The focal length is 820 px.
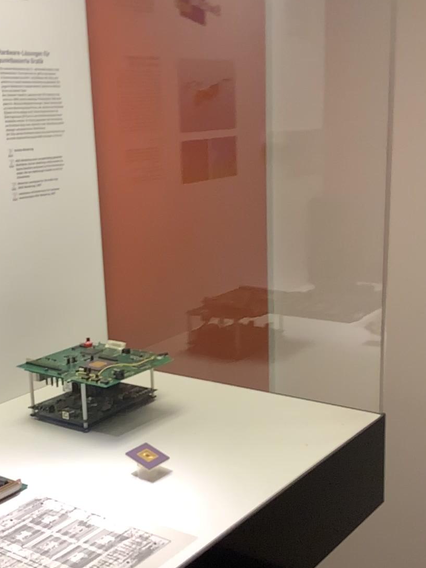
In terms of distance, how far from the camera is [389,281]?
1.99 m

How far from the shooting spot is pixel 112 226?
5.39ft

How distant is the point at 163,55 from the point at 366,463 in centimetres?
95

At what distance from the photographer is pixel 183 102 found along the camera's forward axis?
1.81 meters

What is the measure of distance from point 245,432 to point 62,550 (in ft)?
1.29

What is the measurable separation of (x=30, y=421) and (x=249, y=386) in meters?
0.42

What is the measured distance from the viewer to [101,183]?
160 centimetres

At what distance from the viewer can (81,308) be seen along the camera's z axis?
156 cm

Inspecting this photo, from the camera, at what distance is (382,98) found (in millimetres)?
1178

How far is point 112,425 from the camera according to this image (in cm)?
128

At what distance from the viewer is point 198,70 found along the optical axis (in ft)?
6.04

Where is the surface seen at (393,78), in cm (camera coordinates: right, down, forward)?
(41, -46, 191)

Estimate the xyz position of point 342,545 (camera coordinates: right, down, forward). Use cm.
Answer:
(35, 70, 219)

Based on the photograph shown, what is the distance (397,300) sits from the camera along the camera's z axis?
1989 mm

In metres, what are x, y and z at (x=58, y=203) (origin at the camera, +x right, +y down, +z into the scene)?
(-0.28, -0.15, 1.48)
